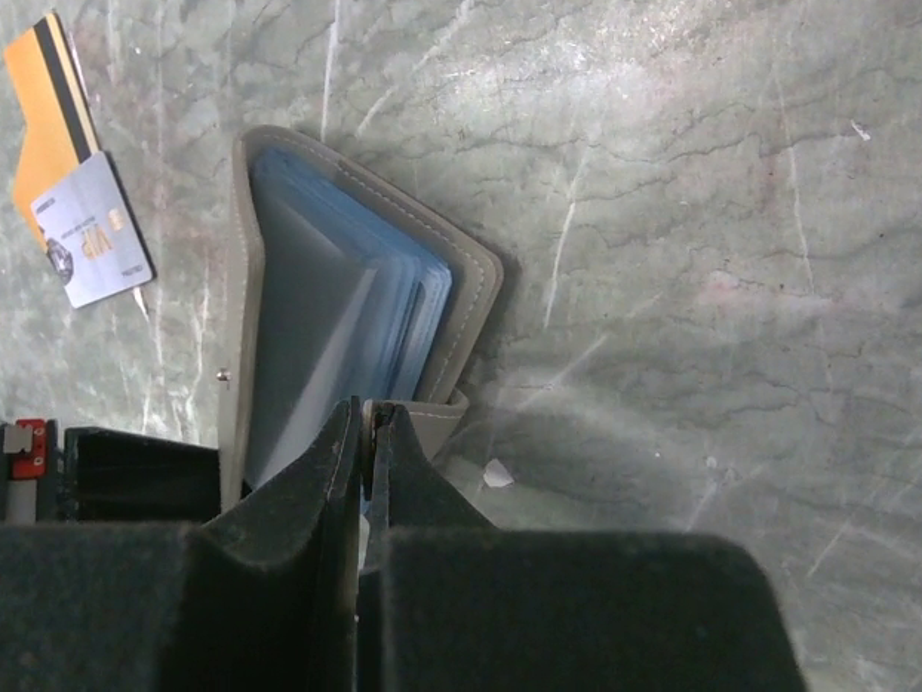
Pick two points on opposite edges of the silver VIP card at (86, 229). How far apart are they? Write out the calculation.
True span ≈ 5.4 cm
Edge pixels: (65, 176), (112, 293)
Span in the image = √((112 − 65)² + (293 − 176)²) = 126 px
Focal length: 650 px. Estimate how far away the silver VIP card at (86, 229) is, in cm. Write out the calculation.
Depth = focal length × true span / span in the image = 650 × 5.4 / 126 = 27.9 cm
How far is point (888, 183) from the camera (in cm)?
10.6
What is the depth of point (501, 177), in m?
0.15
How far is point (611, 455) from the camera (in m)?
0.16
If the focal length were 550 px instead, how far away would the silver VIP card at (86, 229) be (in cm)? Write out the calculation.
Depth = focal length × true span / span in the image = 550 × 5.4 / 126 = 23.6 cm
